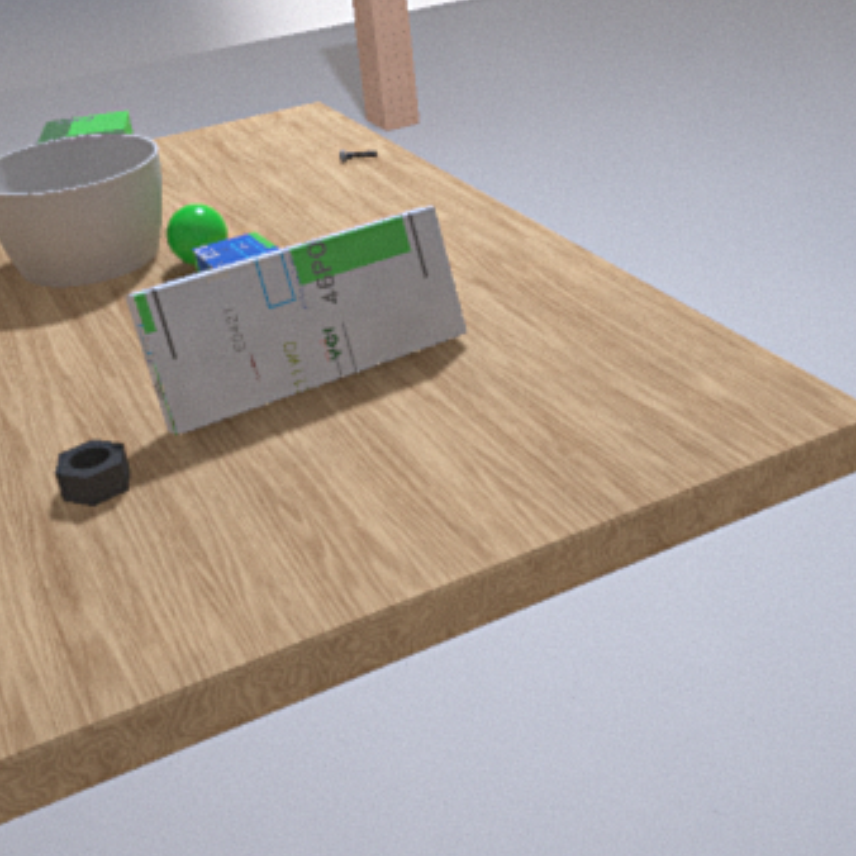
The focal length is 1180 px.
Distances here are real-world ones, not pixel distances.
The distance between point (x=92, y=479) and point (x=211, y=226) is 11 inches.
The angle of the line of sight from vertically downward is 59 deg.
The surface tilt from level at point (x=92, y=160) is 83 deg.
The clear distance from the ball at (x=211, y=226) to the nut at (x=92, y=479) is 10 inches.
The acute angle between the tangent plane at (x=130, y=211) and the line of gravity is 9 deg.
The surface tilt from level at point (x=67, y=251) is 77 deg.
